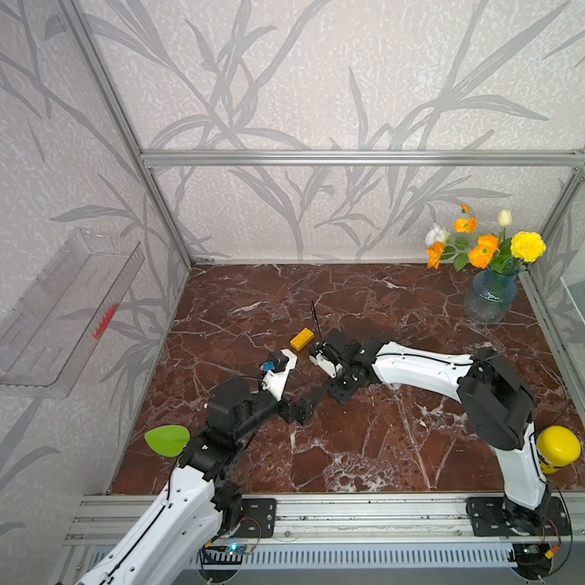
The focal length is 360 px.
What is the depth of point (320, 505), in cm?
78.0
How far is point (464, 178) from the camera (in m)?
1.04
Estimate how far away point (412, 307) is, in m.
1.11
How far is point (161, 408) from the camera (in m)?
0.91
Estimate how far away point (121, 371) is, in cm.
91.6
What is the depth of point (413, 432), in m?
0.87
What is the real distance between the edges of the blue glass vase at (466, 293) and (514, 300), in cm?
12.7
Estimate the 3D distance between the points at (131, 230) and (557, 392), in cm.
120.6
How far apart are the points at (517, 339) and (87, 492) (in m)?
1.14
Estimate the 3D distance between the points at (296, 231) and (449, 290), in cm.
53.4
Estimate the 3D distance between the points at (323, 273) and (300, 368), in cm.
36.0
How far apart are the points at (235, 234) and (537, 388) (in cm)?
100.6
